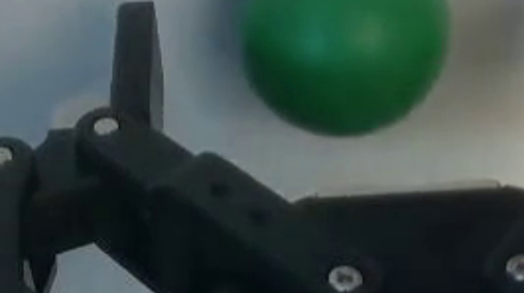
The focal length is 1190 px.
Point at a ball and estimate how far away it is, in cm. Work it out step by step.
Location: (345, 28)
Endpoints: (241, 51), (445, 0)
Span in pixels = √((445 − 241)² + (51 − 0)²) = 210 px
Real span ≈ 4.1 cm
Depth = focal length × real span / span in pixels = 1190 × 4.1 / 210 = 23.2 cm
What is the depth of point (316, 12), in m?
0.224
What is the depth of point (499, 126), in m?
0.291
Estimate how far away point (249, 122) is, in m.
0.290
